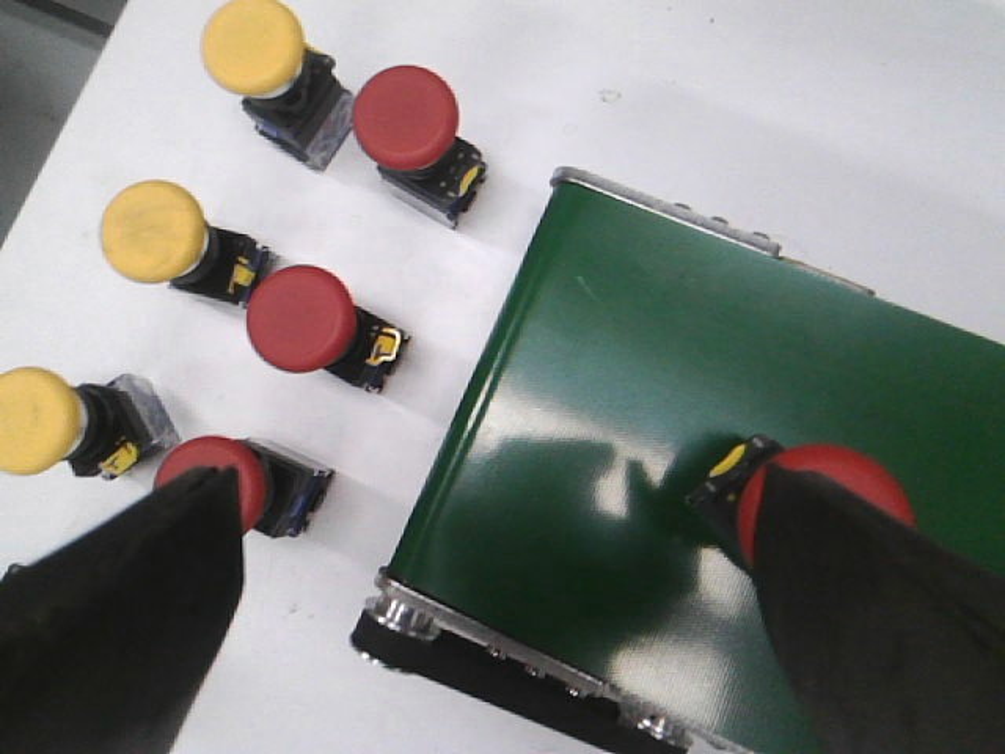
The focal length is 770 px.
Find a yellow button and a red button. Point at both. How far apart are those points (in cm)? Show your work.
Yellow button: at (40, 407), depth ≈ 26.7 cm
Red button: at (405, 113), depth ≈ 26.8 cm
Gap in the image plane ≈ 16.2 cm
Depth gap = 26.8 - 26.7 = 0.1 cm
Total distance = √(gap in the image plane² + depth gap²) = √(16.2² + 0.1²) = 16.2 cm
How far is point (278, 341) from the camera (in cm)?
26.1
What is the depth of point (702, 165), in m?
0.334
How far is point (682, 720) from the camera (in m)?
0.237
